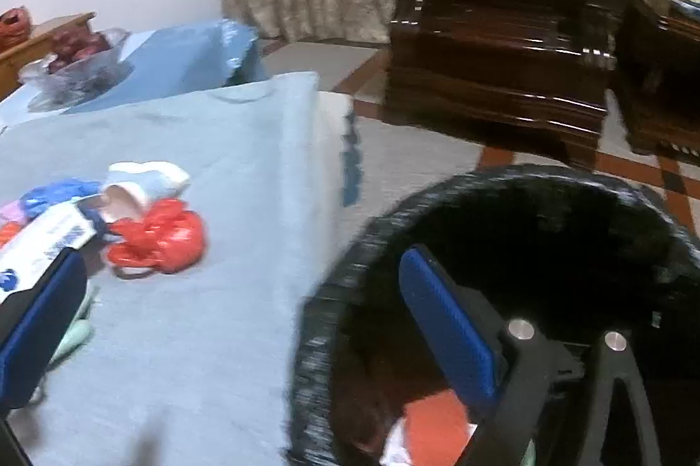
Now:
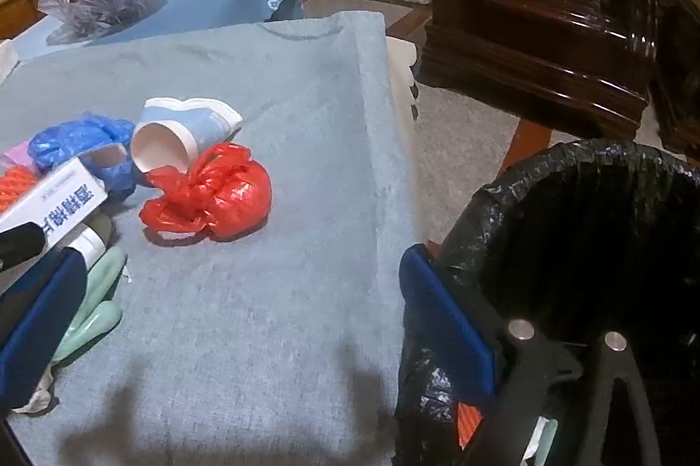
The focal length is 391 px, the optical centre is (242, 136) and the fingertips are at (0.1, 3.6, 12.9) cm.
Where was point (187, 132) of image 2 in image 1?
[141, 191]
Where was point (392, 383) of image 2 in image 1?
[282, 370]
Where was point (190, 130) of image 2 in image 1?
[144, 189]
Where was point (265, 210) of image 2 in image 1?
[199, 248]
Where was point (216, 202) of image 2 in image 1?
[161, 244]
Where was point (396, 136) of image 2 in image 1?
[308, 180]
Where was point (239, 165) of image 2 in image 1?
[179, 214]
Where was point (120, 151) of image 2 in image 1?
[91, 207]
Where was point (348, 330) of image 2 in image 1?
[254, 332]
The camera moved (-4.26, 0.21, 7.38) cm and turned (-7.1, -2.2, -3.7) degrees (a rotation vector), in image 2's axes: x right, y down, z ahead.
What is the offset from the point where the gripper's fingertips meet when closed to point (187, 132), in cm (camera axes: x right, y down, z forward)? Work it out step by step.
Same point in image 1: (141, 191)
Lens distortion: too large to triangulate
Depth ≈ 27.9 cm
Right of the camera = (x − centre x) × depth ÷ focal length = (187 − 242) × 27.9 ÷ 391 = -3.9 cm
Down from the camera = (y − centre y) × depth ÷ focal length = (132 − 136) × 27.9 ÷ 391 = -0.3 cm
Offset = (right, down, depth) − fingertips = (-3.9, -0.3, 27.9) − (0.1, 3.6, 12.9) = (-4.0, -3.9, 15.0) cm
Between the fingers? no
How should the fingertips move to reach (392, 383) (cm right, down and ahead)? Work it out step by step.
Same point in image 1: (282, 370)
Lens distortion: too large to triangulate
Depth ≈ 14.1 cm
Right of the camera ≈ 6.7 cm
Down from the camera ≈ 11.1 cm
Offset = (right, down, depth) − fingertips = (6.7, 11.1, 14.1) − (0.1, 3.6, 12.9) = (6.6, 7.5, 1.2) cm
Between the fingers? no
